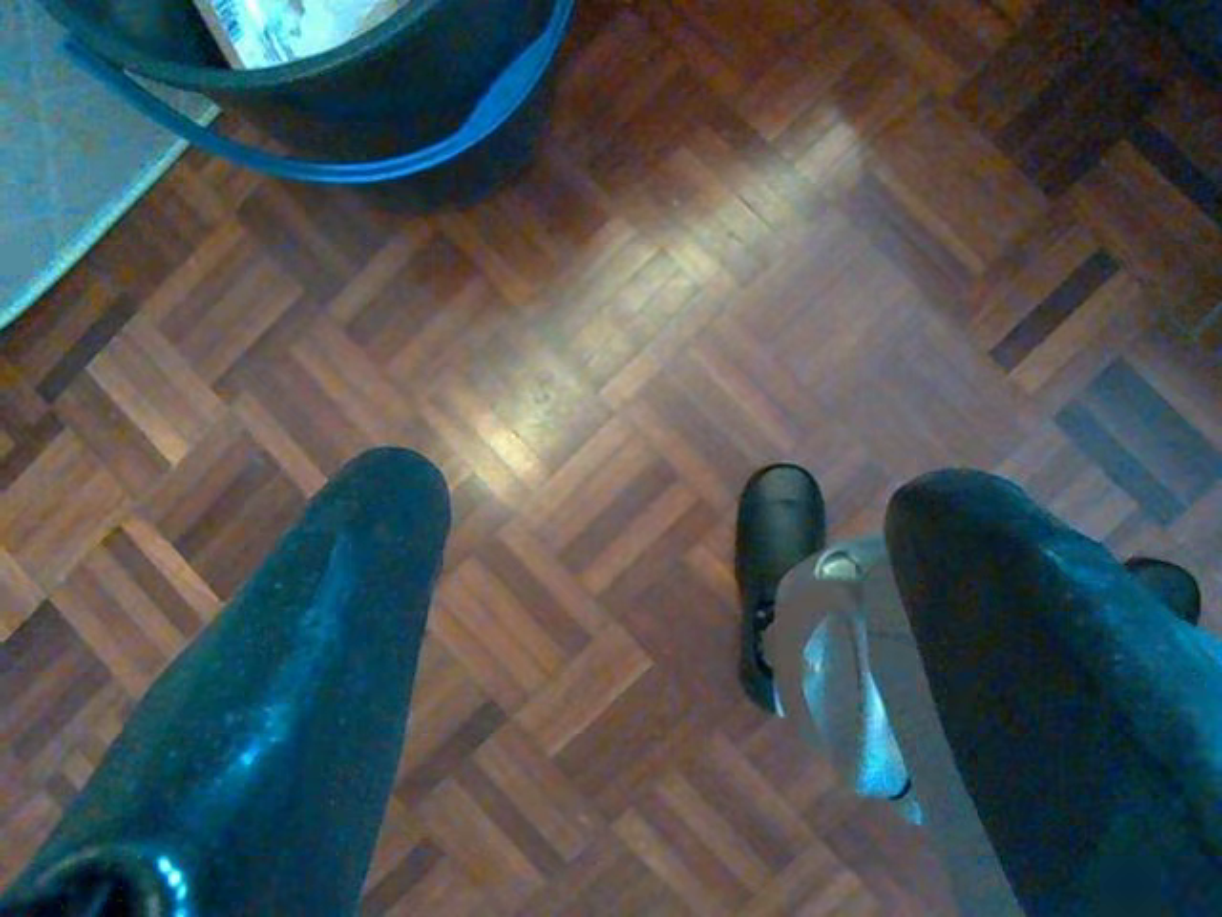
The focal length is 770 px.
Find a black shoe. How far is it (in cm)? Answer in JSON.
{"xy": [1169, 581], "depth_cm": 59.8}
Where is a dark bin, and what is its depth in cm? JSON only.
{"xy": [379, 90], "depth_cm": 40.8}
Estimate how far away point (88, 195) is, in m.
0.62
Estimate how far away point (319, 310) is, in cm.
67.7
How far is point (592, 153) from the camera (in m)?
0.66
